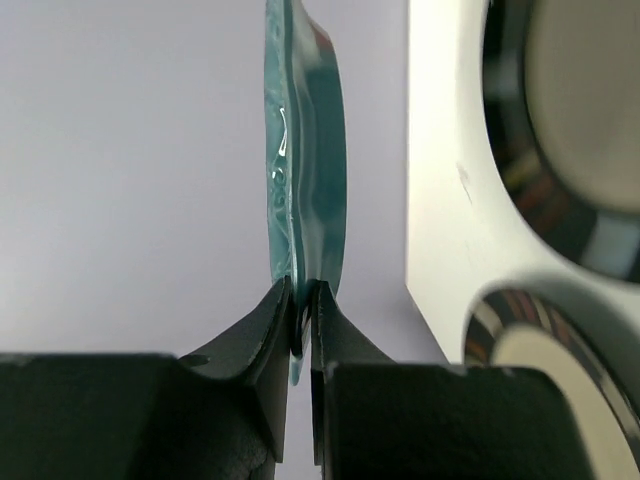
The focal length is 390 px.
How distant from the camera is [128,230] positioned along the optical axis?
0.563 metres

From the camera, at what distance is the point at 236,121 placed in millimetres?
514

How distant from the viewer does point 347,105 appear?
0.518 meters

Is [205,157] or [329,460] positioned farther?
[205,157]

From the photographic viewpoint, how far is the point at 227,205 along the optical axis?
0.564 meters

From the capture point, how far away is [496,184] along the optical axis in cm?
33.1

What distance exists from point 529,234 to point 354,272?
36.1 cm

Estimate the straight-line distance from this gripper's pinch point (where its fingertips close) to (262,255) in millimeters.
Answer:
463

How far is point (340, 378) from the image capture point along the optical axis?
3.3 cm

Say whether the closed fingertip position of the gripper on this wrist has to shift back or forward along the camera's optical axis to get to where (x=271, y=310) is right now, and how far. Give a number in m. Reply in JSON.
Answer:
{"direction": "back", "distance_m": 0.039}

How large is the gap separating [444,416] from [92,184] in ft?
1.948

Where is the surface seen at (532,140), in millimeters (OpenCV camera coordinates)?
(139, -66, 253)

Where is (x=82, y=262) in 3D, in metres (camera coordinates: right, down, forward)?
(-0.348, 0.029, 0.572)

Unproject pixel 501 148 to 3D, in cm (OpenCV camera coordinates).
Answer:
(12.9, -6.6, 27.4)

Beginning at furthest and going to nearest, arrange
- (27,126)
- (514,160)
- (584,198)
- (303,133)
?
(27,126) > (514,160) > (584,198) > (303,133)

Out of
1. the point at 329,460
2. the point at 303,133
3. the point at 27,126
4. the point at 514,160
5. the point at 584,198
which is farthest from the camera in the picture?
the point at 27,126

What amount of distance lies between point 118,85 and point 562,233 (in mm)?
501

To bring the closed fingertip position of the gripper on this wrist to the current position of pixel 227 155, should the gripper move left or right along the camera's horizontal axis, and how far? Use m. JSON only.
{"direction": "left", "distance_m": 0.118}

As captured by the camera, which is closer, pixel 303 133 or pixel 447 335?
pixel 303 133

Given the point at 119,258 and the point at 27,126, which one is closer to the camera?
the point at 27,126

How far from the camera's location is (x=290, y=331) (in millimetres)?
95

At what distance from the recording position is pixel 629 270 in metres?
0.181

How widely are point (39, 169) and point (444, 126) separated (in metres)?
0.508

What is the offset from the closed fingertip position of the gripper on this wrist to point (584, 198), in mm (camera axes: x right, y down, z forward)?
(155, -42, 68)

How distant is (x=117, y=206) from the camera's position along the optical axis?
0.545 meters

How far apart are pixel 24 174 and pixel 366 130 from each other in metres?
0.454

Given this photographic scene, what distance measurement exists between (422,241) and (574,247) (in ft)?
1.085
